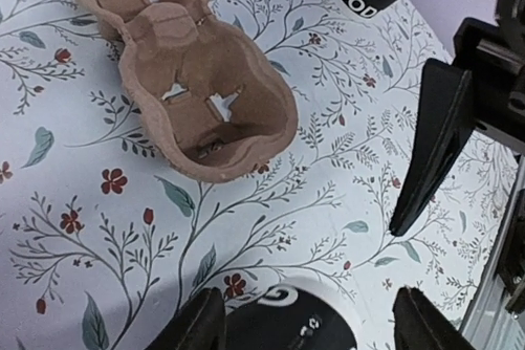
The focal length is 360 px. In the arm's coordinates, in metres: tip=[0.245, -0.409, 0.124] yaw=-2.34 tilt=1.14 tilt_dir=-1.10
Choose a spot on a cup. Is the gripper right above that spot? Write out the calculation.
Cup: at (294, 334)
Spot straight below the gripper: (187, 312)
Gap right in the image ~ 0.030 m
Gap up in the image ~ -0.009 m
Image right, in the arm's axes = (cos(yaw), sin(yaw)) = (cos(-2.34), sin(-2.34)) = (-0.696, -0.718)
Image up, in the arm's axes = (-sin(yaw), cos(yaw)) = (0.718, -0.696)
Move = gap right * image right + gap up * image up = 0.030 * (-0.696, -0.718) + (-0.009) * (0.718, -0.696) = (-0.027, -0.015) m
Target = tip + move = (0.245, -0.409) + (-0.027, -0.015) = (0.218, -0.424) m
Distance to move = sqrt((-0.027)**2 + (-0.015)**2) = 0.031 m
Lined up (within 0.02 m)? 0.031 >= 0.02, so no
